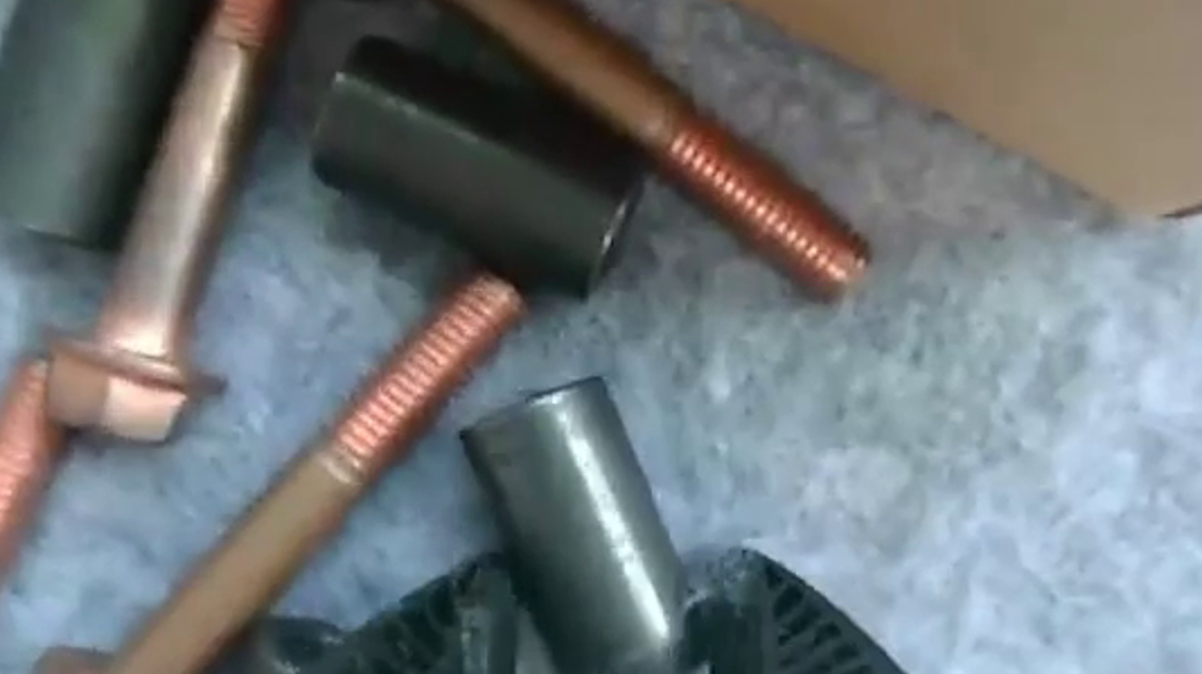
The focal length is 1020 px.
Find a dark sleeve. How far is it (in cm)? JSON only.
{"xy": [578, 517], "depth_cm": 10.8}
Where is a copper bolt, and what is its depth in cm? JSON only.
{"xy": [253, 555], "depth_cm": 11.3}
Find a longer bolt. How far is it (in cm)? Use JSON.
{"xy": [591, 80], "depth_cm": 10.8}
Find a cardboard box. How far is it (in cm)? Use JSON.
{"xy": [973, 12], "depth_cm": 8.6}
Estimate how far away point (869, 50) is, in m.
0.11
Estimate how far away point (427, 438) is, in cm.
12.0
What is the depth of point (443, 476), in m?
0.12
